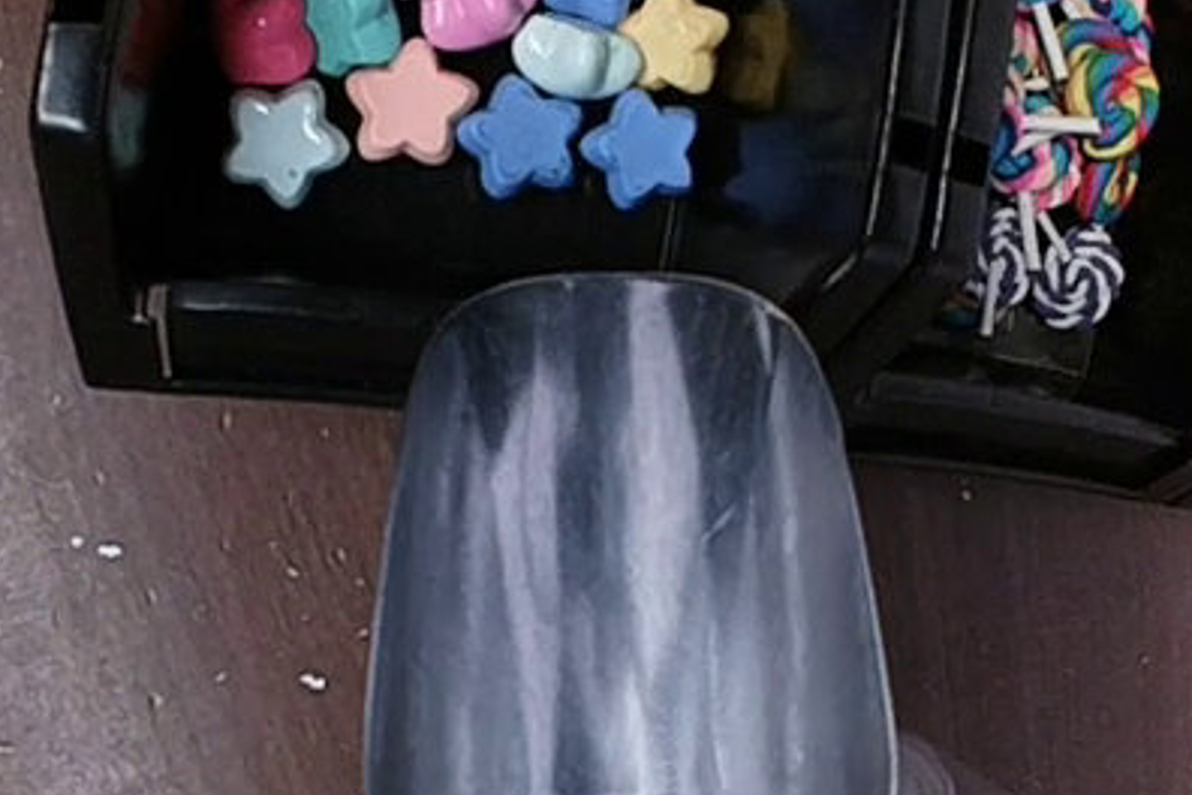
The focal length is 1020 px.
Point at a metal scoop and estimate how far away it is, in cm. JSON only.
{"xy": [636, 772], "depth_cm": 9.8}
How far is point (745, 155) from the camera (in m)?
0.172
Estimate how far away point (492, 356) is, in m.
0.120
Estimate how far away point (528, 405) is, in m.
0.116
